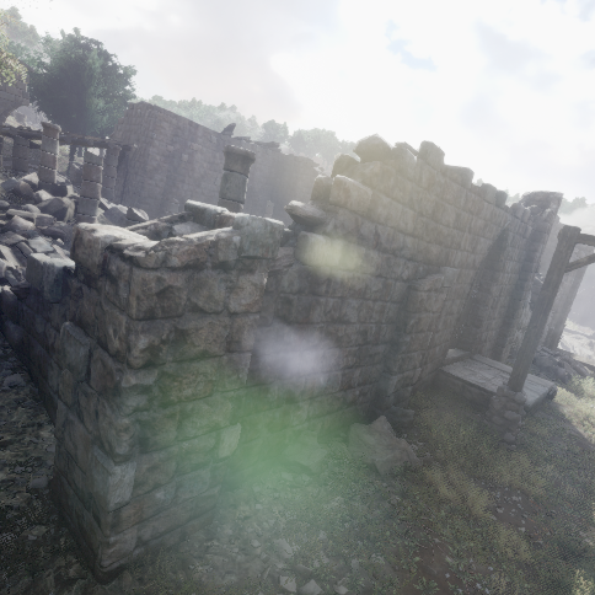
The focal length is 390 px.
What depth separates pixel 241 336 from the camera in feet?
13.6

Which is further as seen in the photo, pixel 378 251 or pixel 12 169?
pixel 12 169

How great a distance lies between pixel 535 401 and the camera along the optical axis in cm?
983

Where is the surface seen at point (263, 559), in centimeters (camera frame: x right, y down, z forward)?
(-36, 288, 433)

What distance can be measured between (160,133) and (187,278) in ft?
72.7

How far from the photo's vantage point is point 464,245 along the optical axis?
8.96 m

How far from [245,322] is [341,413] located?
3716 mm

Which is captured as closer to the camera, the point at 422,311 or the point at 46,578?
the point at 46,578

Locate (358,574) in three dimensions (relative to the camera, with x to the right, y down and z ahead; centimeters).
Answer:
(70, 312, 438)

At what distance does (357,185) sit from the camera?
534cm

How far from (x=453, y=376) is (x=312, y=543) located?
7.23m

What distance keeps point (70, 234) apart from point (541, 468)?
13.6 metres

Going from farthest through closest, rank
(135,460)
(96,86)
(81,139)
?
(96,86) → (81,139) → (135,460)

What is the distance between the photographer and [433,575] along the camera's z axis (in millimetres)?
4606

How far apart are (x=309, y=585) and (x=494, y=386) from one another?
8.13 m

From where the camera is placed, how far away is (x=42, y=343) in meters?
5.91

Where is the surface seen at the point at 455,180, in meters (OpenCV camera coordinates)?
(3.09, -2.29, 7.51)

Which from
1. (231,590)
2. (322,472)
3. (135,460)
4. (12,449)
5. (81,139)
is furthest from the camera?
(81,139)

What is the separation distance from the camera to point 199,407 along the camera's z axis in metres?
4.02

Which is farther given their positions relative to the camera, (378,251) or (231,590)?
(378,251)

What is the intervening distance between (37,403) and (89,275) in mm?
3145

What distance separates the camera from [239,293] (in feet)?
13.0

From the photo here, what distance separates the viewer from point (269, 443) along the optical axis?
5.70 meters
